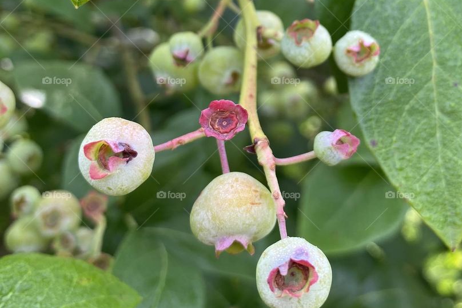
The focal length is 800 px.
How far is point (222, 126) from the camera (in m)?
0.104
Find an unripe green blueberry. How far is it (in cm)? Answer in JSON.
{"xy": [233, 212], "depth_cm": 10.2}
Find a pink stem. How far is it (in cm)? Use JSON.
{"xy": [180, 140], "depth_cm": 10.5}
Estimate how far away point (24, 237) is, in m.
0.154
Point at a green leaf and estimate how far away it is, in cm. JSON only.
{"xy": [434, 87], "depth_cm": 12.7}
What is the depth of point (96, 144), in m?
0.103
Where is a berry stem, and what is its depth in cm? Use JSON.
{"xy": [253, 78], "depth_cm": 11.8}
